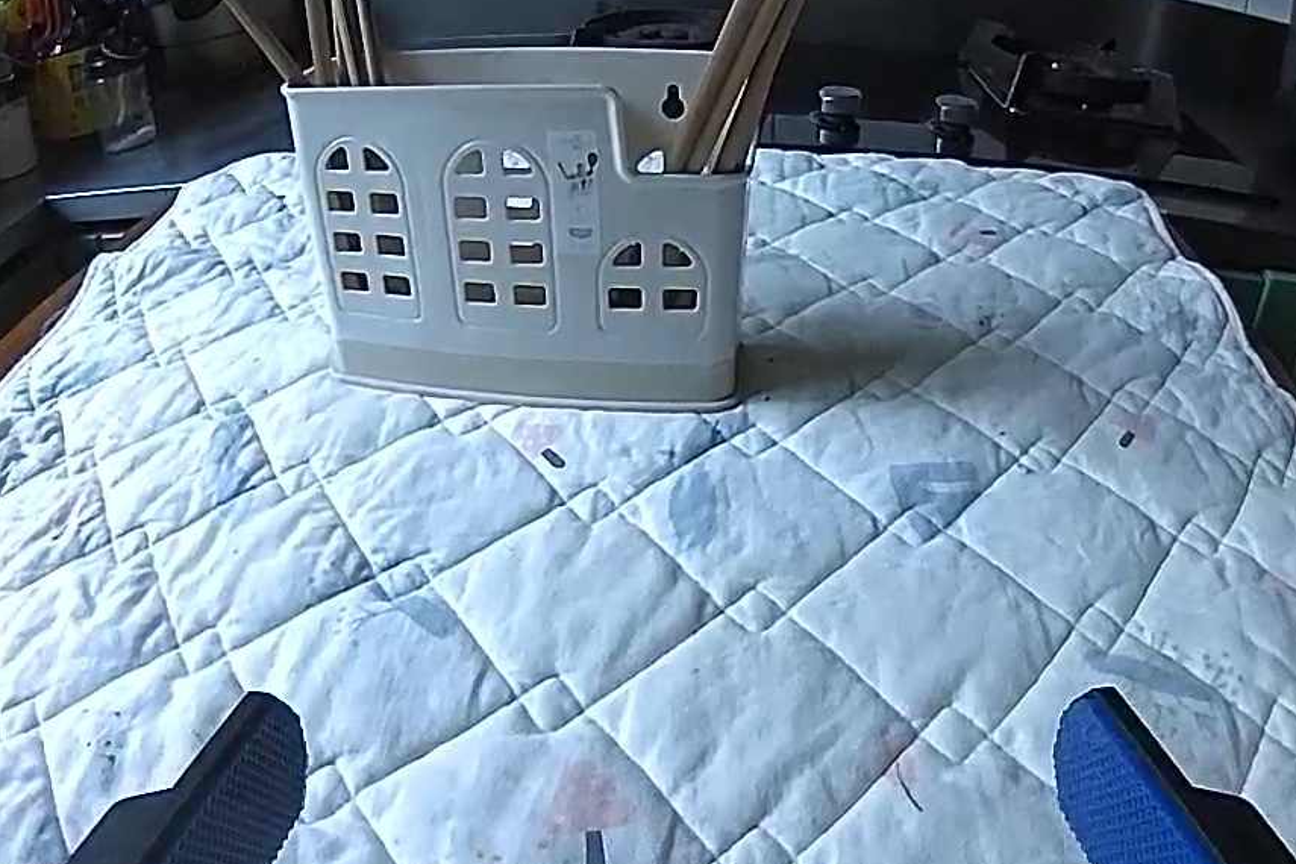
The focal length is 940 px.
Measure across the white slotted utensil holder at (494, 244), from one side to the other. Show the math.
Actual size ≈ 15.5 cm
Opposite edges: (517, 49), (517, 400)
Size in the image = 400 - 49 = 351 px
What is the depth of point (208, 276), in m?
0.519
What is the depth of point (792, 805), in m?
0.247
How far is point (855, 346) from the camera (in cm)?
44.4
